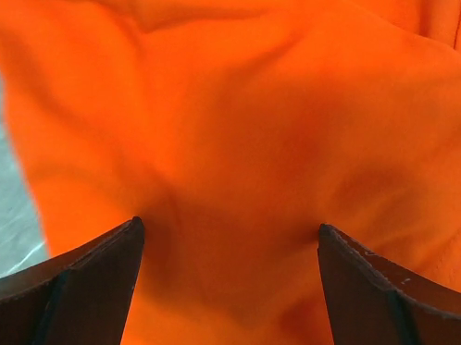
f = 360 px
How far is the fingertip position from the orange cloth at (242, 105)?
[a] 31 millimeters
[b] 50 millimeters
b
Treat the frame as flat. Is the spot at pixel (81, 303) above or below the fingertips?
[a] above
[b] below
b
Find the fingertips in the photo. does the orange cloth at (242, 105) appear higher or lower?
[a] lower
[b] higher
b
